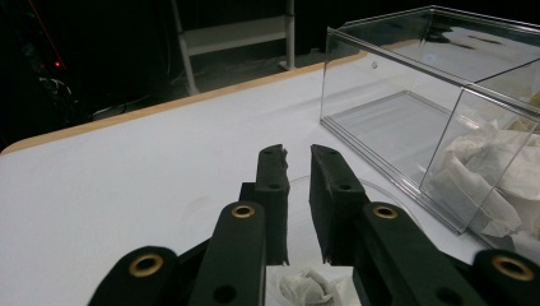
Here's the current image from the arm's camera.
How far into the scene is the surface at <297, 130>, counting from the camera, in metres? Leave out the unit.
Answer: 0.334
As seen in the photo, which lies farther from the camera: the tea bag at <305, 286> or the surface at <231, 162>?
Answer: surface at <231, 162>
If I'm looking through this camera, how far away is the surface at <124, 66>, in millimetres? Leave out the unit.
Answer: 1505
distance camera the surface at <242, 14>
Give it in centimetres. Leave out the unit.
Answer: 177.2
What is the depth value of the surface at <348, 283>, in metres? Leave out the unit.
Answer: 0.154
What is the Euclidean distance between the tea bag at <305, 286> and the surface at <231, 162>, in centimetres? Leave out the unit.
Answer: 16.6
